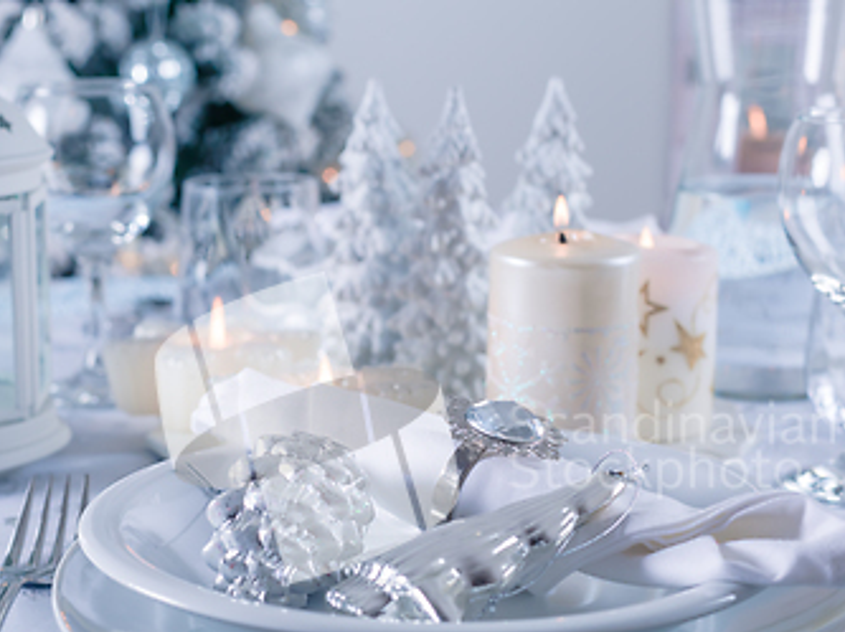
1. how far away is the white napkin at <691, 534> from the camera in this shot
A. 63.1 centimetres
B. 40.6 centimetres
A.
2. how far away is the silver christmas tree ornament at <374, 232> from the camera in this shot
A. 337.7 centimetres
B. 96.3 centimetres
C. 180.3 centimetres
B.
